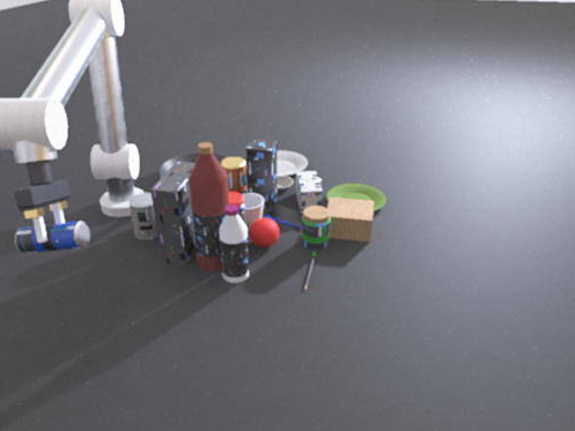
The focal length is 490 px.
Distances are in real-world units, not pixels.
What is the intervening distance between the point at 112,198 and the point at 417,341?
0.906 m

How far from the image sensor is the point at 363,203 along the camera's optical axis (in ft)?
4.334

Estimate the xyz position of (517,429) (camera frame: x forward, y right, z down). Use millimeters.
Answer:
(824, 382, 355)

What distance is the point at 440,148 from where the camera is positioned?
1.798 metres

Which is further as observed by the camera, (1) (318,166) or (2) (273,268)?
(1) (318,166)

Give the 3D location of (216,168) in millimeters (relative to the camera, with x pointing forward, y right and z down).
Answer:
(1065, -154, -104)

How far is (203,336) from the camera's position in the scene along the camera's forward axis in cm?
99.4

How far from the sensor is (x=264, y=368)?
0.927 m

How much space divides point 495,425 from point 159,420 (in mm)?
567

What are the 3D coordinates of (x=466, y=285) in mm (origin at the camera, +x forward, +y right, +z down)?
(1137, 413, 162)

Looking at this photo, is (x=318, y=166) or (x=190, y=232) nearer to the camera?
(x=190, y=232)

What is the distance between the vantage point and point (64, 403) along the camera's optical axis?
85.4 centimetres

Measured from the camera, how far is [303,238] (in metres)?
1.249

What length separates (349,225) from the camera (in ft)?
4.166

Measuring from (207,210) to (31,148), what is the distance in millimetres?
372

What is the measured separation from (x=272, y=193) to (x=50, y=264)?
2.016 ft

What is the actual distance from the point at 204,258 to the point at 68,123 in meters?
1.220

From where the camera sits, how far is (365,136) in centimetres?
189.1

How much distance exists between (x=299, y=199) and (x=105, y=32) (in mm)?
677

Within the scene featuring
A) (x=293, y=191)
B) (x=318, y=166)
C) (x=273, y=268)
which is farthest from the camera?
(x=318, y=166)

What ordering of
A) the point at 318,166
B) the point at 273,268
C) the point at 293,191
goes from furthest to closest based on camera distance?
the point at 318,166 → the point at 293,191 → the point at 273,268

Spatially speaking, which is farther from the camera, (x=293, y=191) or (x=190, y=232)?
(x=293, y=191)

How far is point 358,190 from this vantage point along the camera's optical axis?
4.950 ft
